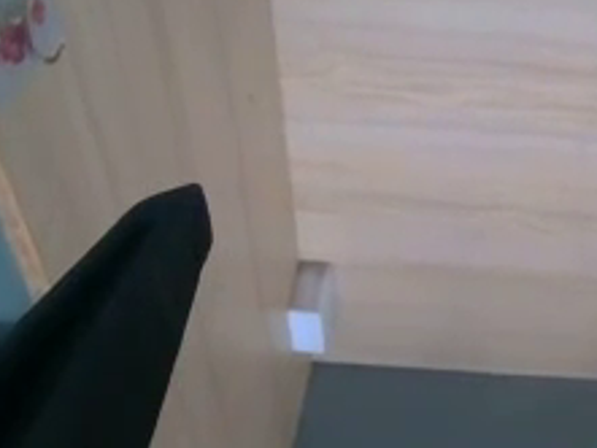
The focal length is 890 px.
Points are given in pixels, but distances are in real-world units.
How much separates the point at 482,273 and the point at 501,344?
136 mm

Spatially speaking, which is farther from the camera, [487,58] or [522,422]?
[522,422]

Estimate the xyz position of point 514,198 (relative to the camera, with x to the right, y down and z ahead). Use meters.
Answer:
(0.244, -0.028, 1.010)

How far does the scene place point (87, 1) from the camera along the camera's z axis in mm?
513

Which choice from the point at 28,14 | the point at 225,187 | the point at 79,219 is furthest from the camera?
the point at 225,187

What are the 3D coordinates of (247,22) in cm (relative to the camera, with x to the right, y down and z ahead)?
(-3.9, -17.1, 81.7)

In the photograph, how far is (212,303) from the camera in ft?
2.53

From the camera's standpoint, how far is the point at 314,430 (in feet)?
3.93

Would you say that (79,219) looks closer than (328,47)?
Yes

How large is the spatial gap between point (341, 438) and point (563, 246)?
0.38 metres

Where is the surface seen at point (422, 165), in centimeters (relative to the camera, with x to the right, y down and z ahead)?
(13.8, -6.2, 100.0)

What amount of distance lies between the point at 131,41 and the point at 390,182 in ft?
1.63

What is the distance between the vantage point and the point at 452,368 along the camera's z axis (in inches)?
48.60

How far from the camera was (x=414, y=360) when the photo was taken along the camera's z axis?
1.23 m

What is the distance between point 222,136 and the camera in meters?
0.77

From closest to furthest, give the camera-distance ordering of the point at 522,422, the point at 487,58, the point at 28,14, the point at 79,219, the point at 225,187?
1. the point at 28,14
2. the point at 79,219
3. the point at 225,187
4. the point at 487,58
5. the point at 522,422

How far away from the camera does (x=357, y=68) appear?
0.93 metres

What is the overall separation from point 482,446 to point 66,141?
2.668 feet

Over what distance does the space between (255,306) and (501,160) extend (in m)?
0.30

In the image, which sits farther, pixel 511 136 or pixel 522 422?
pixel 522 422

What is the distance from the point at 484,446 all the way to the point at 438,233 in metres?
0.30

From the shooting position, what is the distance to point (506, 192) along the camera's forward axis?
100.6 centimetres

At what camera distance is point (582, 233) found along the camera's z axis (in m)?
1.03
